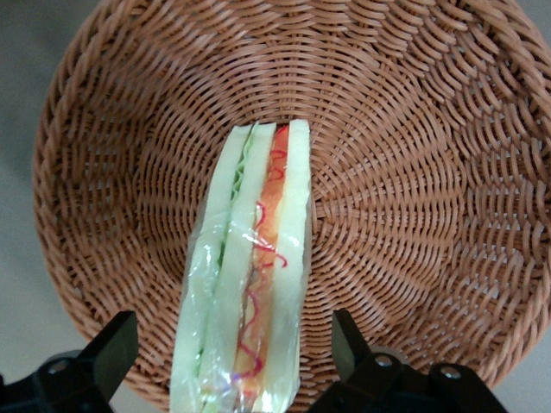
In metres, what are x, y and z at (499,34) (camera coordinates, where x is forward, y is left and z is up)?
(0.151, -0.102, 0.078)

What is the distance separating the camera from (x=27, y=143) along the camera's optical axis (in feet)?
0.81

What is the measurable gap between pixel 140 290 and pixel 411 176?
0.20 meters

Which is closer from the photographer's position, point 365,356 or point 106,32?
point 365,356

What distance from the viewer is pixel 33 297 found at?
271 millimetres

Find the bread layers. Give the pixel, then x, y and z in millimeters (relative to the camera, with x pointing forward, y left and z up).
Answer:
(254, 283), at (140, 9, -32)

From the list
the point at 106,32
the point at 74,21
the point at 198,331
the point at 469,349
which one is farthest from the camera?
the point at 74,21

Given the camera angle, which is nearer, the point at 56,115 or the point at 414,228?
the point at 56,115

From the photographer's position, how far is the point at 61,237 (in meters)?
0.20

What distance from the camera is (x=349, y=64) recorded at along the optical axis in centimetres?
19.8

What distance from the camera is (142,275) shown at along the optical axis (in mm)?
235

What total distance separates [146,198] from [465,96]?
0.20m

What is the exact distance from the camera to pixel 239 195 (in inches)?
6.46

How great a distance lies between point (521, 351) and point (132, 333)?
0.641 feet

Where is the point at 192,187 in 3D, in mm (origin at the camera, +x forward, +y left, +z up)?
(221, 55, 12)

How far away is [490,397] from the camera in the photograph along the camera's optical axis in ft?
0.29

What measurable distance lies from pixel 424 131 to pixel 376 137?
28 mm

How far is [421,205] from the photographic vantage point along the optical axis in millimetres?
206
